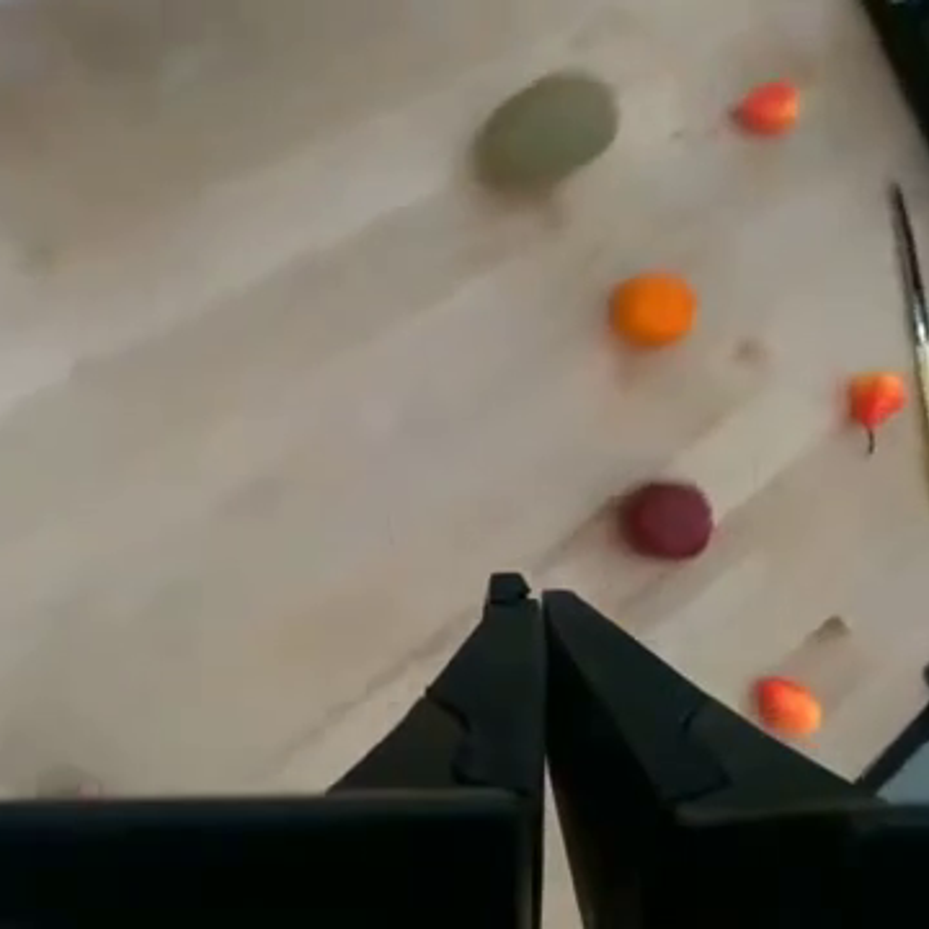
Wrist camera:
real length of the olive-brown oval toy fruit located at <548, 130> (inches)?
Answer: 3.1 in
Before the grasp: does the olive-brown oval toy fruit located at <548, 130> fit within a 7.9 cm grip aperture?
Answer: yes
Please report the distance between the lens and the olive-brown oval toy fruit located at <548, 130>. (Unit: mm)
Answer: 407 mm
